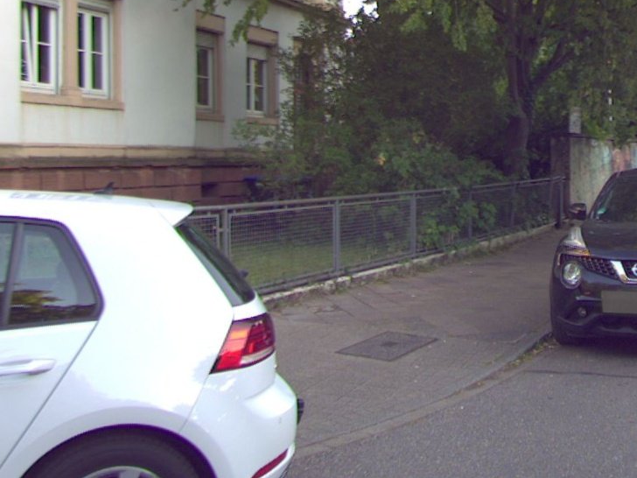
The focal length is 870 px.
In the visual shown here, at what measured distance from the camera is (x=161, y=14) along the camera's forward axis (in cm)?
1484

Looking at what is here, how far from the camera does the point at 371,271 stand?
1089 cm

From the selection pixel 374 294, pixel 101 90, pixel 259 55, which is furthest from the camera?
pixel 259 55

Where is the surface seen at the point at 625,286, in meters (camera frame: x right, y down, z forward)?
(2.39, 0.37, 6.55)

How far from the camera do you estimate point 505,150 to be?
16.7m

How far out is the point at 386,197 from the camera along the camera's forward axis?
516 inches

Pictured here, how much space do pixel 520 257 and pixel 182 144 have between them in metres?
6.18

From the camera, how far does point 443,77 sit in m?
14.9

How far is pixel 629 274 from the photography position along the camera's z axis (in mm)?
6555

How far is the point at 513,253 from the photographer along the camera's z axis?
13799 millimetres

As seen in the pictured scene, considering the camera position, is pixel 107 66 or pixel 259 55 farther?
pixel 259 55

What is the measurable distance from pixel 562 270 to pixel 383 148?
5637mm

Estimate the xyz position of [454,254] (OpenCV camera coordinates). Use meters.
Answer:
(2.05, 0.23, 12.98)

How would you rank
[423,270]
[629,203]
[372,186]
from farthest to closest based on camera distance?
[372,186], [423,270], [629,203]

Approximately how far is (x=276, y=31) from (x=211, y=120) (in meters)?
3.15

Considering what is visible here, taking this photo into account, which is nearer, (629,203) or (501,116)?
(629,203)

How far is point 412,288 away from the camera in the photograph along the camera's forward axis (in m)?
10.3

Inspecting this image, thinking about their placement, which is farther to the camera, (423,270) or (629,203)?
(423,270)

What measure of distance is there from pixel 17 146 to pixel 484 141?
8.60 metres

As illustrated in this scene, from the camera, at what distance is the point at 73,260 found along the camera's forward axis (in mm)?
3329

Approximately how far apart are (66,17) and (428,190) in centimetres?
741

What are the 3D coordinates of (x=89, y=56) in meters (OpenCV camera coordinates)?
(-3.39, -2.68, 13.83)

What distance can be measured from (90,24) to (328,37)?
14.4 ft
